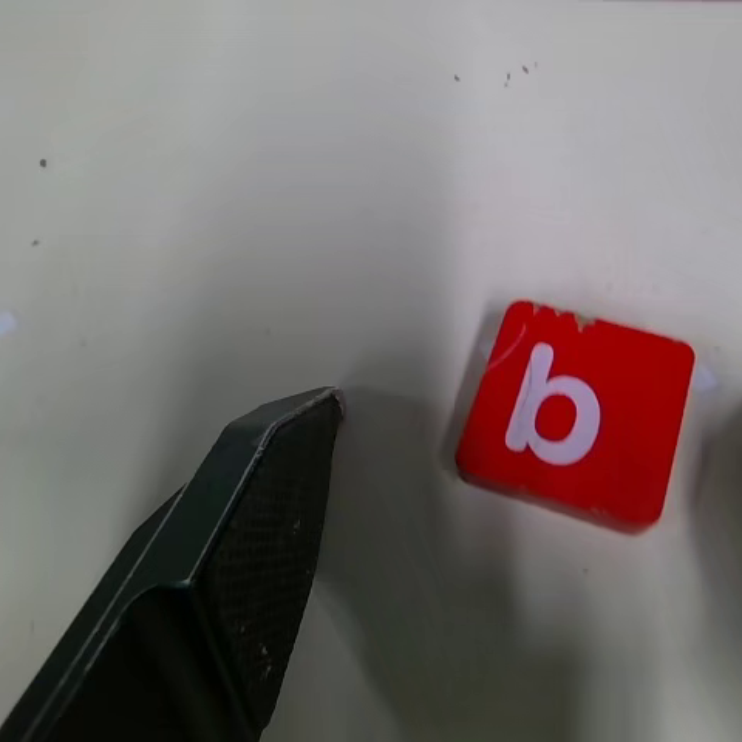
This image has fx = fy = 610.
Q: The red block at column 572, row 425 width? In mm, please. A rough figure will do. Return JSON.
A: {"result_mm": 32}
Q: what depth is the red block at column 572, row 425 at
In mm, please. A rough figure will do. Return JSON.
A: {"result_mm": 97}
